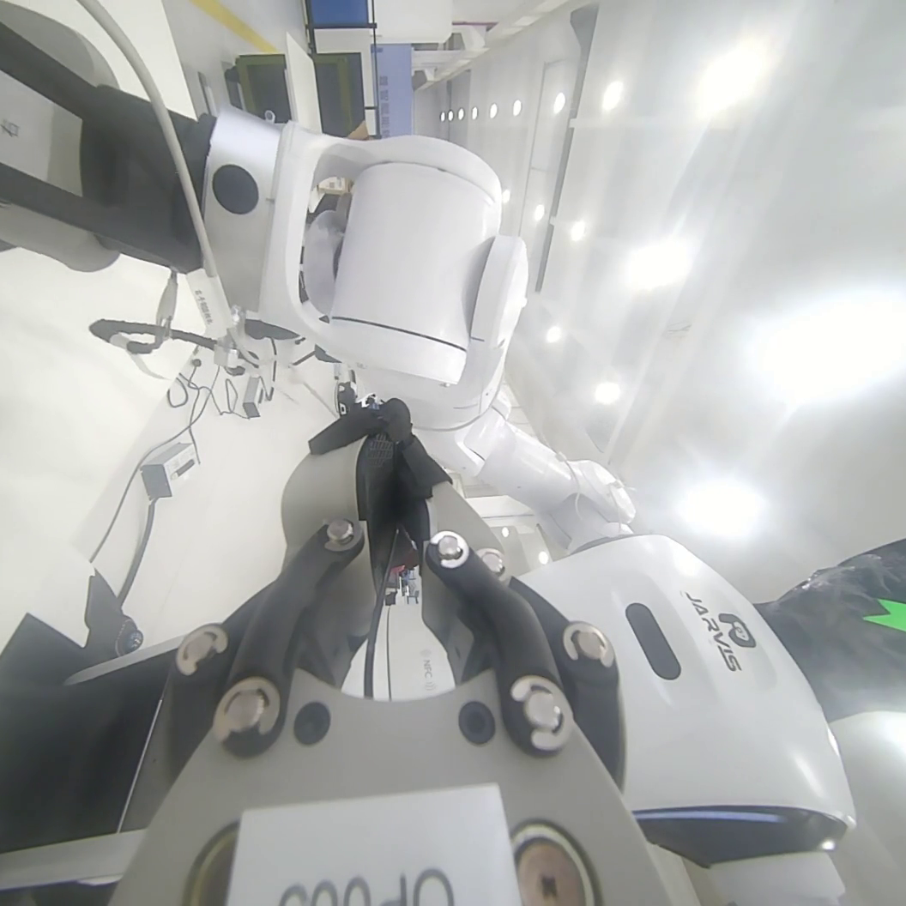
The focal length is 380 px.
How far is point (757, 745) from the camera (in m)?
0.320
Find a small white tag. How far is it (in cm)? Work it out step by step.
Location: (438, 848)
Edge pixels: (237, 845), (510, 845)
Size in pixels = 510 - 237 = 273 px
True size ~ 3.4 cm
Distance from the camera = focal length * true size / size in pixels = 380 * 3.4 / 273 = 4.7 cm
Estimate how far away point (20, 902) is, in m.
0.449
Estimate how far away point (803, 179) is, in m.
2.755
